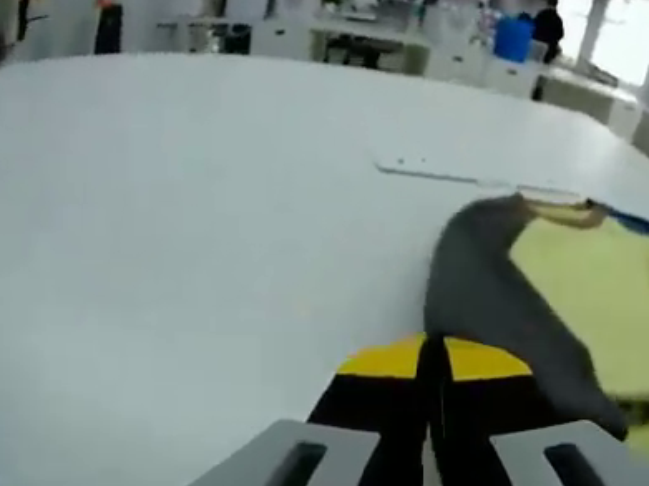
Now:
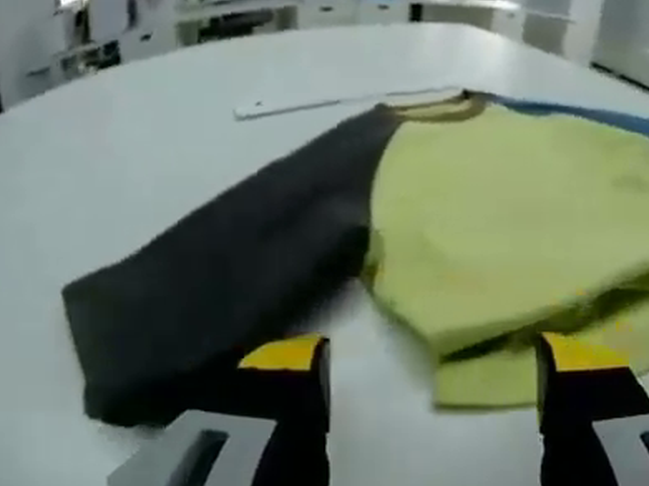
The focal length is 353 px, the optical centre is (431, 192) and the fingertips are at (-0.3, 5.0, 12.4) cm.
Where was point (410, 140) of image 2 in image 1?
[537, 235]
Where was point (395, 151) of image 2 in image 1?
[523, 243]
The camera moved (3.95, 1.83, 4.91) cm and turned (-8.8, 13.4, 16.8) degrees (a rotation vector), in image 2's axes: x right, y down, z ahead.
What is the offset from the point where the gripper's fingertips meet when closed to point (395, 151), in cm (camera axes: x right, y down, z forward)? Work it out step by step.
Match in image 1: (523, 243)
Lens distortion: too large to triangulate
Depth ≈ 30.0 cm
Right of the camera = (x - centre x) * depth / focal length = (395 - 431) * 30.0 / 353 = -3.1 cm
Down from the camera = (y - centre y) * depth / focal length = (151 - 192) * 30.0 / 353 = -3.5 cm
Offset = (right, down, depth) - fingertips = (-3.1, -3.5, 30.0) - (-0.3, 5.0, 12.4) = (-2.8, -8.5, 17.6) cm
Between the fingers? no
